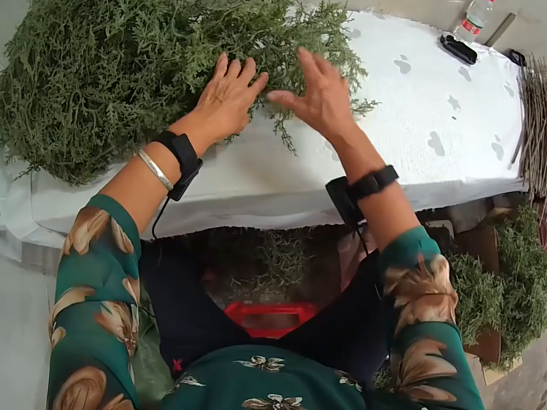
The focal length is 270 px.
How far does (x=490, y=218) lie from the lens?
665mm

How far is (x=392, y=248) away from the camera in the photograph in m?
0.296

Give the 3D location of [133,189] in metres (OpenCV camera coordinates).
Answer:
(-0.156, -0.019, 0.265)

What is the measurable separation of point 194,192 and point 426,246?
0.362 m

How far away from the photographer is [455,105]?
47.9 cm

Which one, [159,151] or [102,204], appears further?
[159,151]

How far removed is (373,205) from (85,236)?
1.099ft

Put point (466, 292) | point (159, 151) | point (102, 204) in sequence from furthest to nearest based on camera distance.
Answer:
point (466, 292)
point (159, 151)
point (102, 204)

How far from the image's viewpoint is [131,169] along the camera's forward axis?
0.271 metres

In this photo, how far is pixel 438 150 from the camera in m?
0.447

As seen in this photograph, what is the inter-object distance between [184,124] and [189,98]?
0.308 ft

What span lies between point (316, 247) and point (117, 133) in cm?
81.7

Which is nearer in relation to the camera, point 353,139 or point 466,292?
point 353,139

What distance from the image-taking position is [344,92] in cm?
35.5

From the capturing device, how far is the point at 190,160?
32.1 centimetres

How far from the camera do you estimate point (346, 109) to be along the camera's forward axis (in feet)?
1.113

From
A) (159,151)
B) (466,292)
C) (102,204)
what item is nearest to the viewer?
(102,204)

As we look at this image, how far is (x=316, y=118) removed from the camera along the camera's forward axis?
1.077ft

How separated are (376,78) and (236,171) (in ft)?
1.171

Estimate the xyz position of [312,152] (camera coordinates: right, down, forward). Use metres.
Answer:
(0.067, -0.091, 0.447)

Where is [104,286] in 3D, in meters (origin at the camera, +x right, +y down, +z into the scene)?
(-0.163, 0.075, 0.208)

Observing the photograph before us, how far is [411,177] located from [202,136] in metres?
0.359
